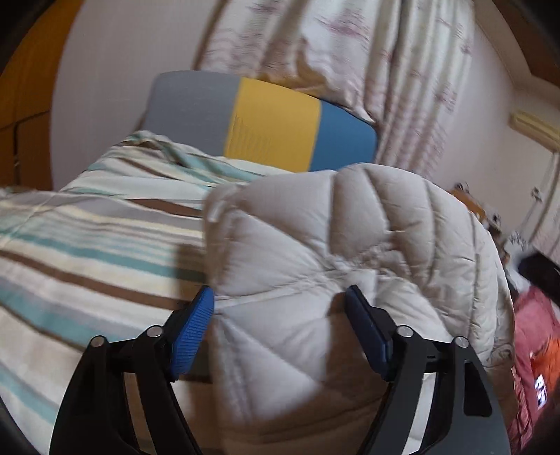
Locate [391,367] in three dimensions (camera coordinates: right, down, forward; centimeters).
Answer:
(4.1, 5.0, 6.1)

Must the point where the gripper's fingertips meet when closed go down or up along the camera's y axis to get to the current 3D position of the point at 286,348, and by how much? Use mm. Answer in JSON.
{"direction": "down", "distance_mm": 22}

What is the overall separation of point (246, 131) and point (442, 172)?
1.766m

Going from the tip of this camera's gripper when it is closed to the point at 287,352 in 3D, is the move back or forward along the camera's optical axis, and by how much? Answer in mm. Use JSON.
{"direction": "back", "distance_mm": 36}

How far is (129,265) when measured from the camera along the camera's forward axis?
218 mm

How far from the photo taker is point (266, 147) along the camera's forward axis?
2.829 ft

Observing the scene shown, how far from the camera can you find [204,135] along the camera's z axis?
77.3cm

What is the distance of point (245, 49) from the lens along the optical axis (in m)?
0.764

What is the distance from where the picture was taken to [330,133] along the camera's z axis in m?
0.932

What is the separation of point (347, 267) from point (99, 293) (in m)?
0.238

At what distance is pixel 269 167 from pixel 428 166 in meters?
1.188

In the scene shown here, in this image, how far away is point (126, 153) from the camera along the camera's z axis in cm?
54.4

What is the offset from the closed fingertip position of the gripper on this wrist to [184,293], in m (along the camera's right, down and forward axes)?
(-0.118, 0.039, 0.110)

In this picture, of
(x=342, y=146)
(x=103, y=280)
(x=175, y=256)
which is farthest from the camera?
(x=342, y=146)

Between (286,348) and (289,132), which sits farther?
(289,132)

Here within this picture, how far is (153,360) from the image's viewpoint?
0.056m

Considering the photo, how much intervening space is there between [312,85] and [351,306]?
3.553ft

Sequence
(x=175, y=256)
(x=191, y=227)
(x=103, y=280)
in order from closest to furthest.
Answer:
(x=103, y=280) < (x=175, y=256) < (x=191, y=227)

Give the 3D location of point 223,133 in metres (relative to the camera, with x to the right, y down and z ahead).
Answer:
(-0.233, -0.404, 0.791)

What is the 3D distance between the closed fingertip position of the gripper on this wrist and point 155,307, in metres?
0.149

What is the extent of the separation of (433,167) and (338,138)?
0.890m

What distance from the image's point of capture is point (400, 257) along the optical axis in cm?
11.6

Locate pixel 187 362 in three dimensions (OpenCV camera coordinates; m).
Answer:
(-0.038, 0.052, 0.070)

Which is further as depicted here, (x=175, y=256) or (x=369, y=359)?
(x=175, y=256)

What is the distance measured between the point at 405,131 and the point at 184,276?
1.352 m

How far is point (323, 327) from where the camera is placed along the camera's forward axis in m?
0.102

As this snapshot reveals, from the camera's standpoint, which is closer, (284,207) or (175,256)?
(284,207)
